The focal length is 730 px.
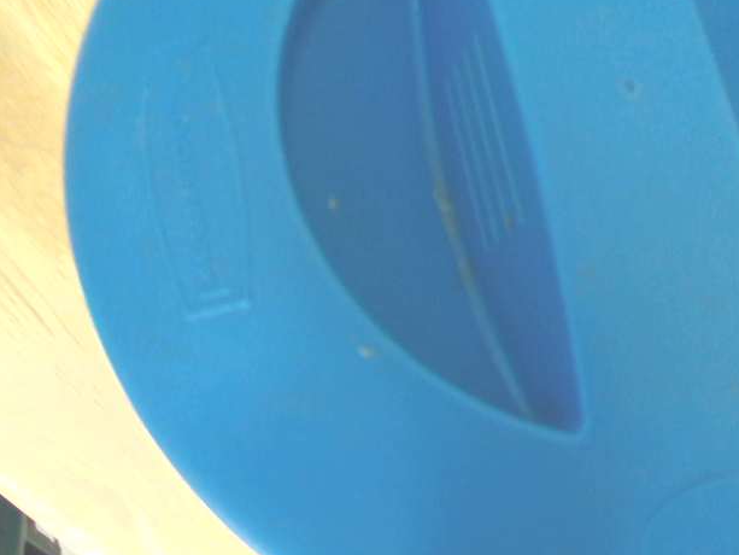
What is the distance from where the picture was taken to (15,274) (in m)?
0.348

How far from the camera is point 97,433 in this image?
16.28 inches

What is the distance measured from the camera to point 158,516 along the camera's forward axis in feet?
1.522

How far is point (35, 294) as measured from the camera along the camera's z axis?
356 millimetres

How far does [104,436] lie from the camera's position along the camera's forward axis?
416 mm

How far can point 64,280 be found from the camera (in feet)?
1.171

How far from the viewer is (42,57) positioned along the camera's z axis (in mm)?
298

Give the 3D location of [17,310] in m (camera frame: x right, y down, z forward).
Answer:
(-0.171, 0.016, 0.358)

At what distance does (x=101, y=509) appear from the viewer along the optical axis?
44.8 centimetres

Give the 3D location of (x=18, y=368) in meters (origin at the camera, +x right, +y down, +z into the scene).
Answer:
(-0.179, 0.046, 0.376)

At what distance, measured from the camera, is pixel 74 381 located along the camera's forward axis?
390mm

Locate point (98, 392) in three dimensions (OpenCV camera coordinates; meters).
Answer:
(-0.147, 0.062, 0.398)
